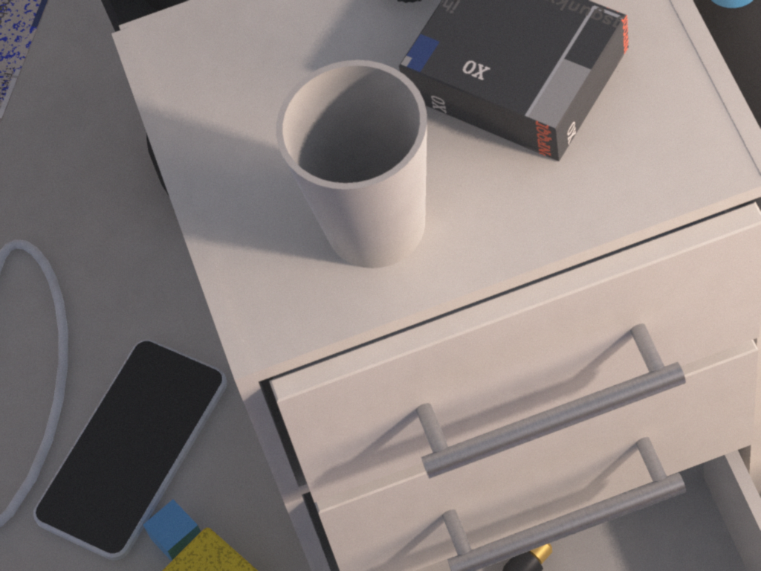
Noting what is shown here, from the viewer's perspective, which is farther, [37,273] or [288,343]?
[37,273]

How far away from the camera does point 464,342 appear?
3.403ft

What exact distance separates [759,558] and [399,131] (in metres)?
0.426

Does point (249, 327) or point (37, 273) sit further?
point (37, 273)

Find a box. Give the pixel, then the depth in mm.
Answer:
[518,65], 1047 mm

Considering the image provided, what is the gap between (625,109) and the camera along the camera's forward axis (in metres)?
1.062

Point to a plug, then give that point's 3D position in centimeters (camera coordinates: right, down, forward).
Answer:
(529,560), at (9.0, 16.6, 135.8)

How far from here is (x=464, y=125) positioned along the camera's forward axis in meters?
1.068

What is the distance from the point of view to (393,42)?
109.6cm

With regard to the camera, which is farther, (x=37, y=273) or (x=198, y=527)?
(x=37, y=273)

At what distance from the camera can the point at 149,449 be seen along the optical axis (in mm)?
1450

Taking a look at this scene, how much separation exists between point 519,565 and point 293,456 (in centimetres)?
26.3

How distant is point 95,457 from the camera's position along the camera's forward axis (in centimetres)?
145.2

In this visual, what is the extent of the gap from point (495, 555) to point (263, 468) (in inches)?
11.86

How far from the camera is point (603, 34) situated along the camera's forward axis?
3.443 feet

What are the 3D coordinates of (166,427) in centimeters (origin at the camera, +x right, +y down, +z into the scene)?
(-13.9, 9.2, 145.6)

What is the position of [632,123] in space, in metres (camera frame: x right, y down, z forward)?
(0.119, -0.076, 1.058)

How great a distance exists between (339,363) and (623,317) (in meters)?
0.142

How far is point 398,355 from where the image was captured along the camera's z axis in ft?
3.372
